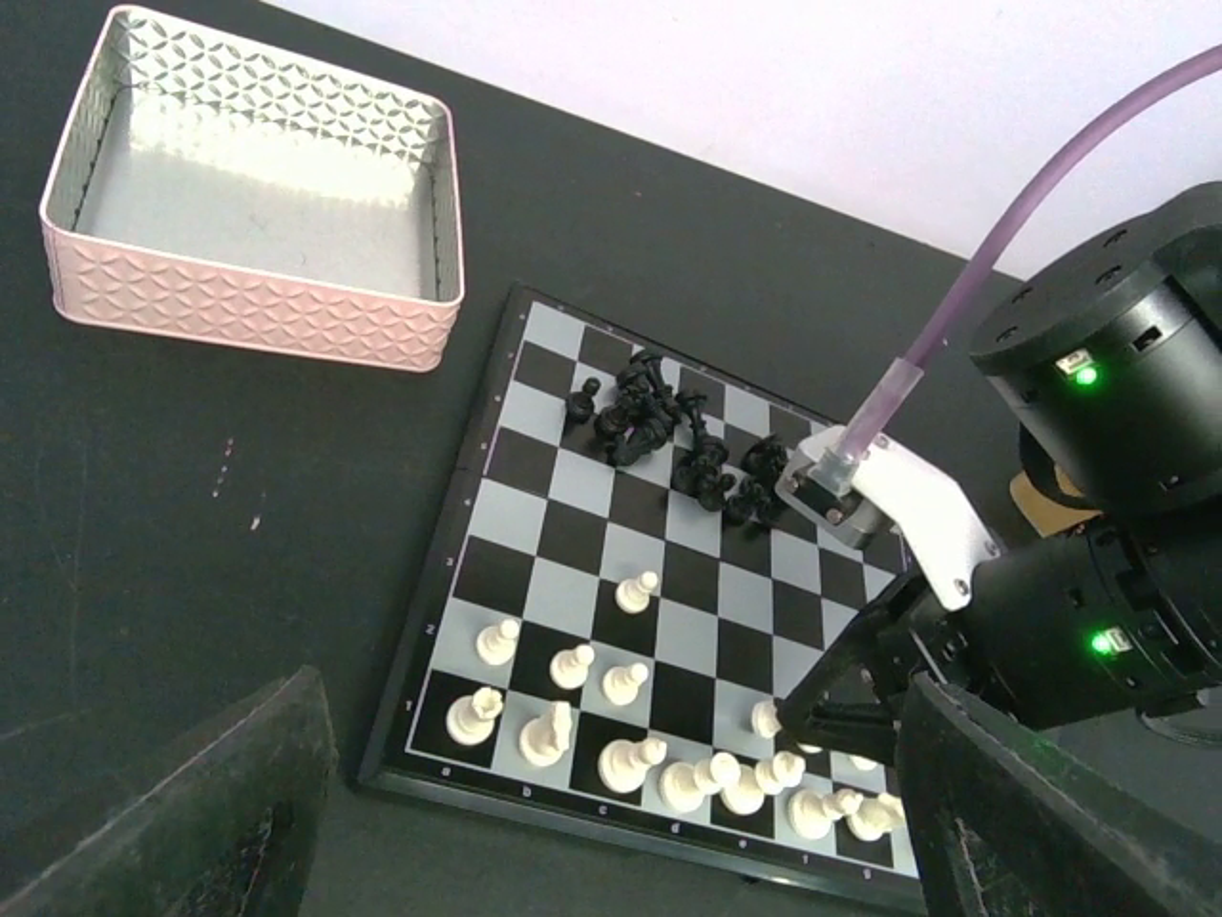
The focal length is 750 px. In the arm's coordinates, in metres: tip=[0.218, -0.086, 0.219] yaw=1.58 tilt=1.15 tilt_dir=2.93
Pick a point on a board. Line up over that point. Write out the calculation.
Board: at (545, 526)
Spot straight below the gripper: (348, 910)
Gap right in the image ≈ 0.053 m
Gap up in the image ≈ 0.158 m
Image right, in the arm's axes = (cos(yaw), sin(yaw)) = (cos(1.58), sin(1.58)) = (-0.009, 1.000)
Image up, in the arm's axes = (-sin(yaw), cos(yaw)) = (-1.000, -0.009)
Move = gap right · image right + gap up · image up = 0.053 · (-0.009, 1.000) + 0.158 · (-1.000, -0.009) = (-0.158, 0.052) m
Target = tip + move = (0.218, -0.086) + (-0.158, 0.052) = (0.060, -0.034) m
Length of the move = √((-0.158)² + 0.052²) = 0.166 m
Lined up before the move (within 0.02 m)? 0.166 ≥ 0.02, so no
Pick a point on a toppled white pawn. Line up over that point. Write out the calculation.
Toppled white pawn: at (472, 715)
Spot straight below the gripper: (348, 910)
Gap right in the image ≈ 0.028 m
Gap up in the image ≈ 0.062 m
Image right, in the arm's axes = (cos(yaw), sin(yaw)) = (cos(1.58), sin(1.58)) = (-0.009, 1.000)
Image up, in the arm's axes = (-sin(yaw), cos(yaw)) = (-1.000, -0.009)
Move = gap right · image right + gap up · image up = 0.028 · (-0.009, 1.000) + 0.062 · (-1.000, -0.009) = (-0.062, 0.027) m
Target = tip + move = (0.218, -0.086) + (-0.062, 0.027) = (0.156, -0.059) m
Length of the move = √((-0.062)² + 0.027²) = 0.068 m
Lined up before the move (within 0.02 m)? 0.068 ≥ 0.02, so no
